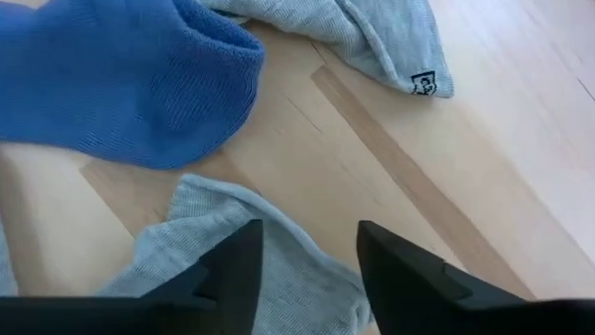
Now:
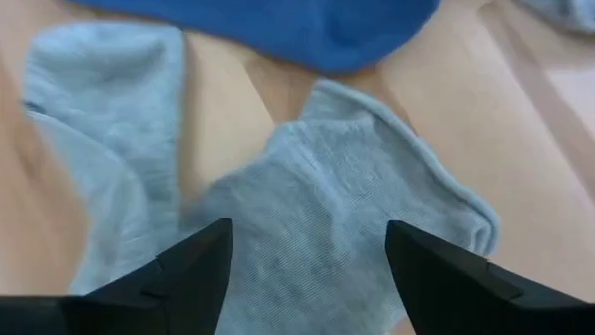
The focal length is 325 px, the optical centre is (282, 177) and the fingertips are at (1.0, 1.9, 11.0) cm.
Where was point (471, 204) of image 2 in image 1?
[347, 279]
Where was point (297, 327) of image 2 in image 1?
out of view
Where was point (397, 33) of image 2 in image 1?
[228, 118]
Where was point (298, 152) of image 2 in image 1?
[165, 257]
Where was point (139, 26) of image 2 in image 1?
out of view
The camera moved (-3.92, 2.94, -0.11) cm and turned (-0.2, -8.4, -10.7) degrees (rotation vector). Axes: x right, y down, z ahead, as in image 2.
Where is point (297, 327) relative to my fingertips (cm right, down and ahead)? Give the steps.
Same point in image 1: out of view, so can't triangulate
Depth ≈ 11.8 cm
Right of the camera = (x - centre x) × depth / focal length = (297 - 282) × 11.8 / 325 = 0.5 cm
Down from the camera = (y - centre y) × depth / focal length = (327 - 177) × 11.8 / 325 = 5.4 cm
Offset = (right, down, depth) - fingertips = (0.5, 5.4, 11.8) - (1.0, 1.9, 11.0) = (-0.5, 3.5, 0.8) cm
Between the fingers? no
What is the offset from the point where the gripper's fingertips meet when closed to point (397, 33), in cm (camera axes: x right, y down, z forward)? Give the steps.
Same point in image 1: (228, 118)
Lens distortion: small
With the camera's turn undone = (228, 118) rotated by (0.2, 8.4, 10.7) degrees = (288, 113)
Shift in x = 288 - 397 = -109 px
Pixels from centre = 288 - 282 = 6 px
Depth = (focal length × move right - pixels from centre × move ahead) / shift = (325 × (-3.92) - 6 × (-0.11)) / (-109) = (-1274 - (-0.66)) / (-109) = -1273.34 / (-109) = 11.7 cm
Right of the camera = (x - centre x) × depth / focal length = (397 - 282) × 11.7 / 325 = 4.1 cm
Down from the camera = (y - centre y) × depth / focal length = (33 - 177) × 11.7 / 325 = -5.2 cm
Offset = (right, down, depth) - fingertips = (4.1, -5.2, 11.7) - (1.0, 1.9, 11.0) = (3.1, -7.1, 0.7) cm
Between the fingers? no
